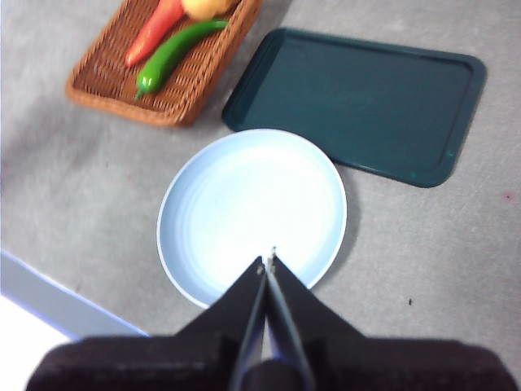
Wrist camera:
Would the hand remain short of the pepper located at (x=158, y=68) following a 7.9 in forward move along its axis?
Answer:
Yes.
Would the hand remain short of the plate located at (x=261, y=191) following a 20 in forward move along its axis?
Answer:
No.
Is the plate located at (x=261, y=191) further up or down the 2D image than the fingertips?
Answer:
Up.
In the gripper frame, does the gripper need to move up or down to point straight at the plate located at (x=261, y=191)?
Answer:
Down.
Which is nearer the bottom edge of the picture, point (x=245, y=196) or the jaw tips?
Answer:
The jaw tips.
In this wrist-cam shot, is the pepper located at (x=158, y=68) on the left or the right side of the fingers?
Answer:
left
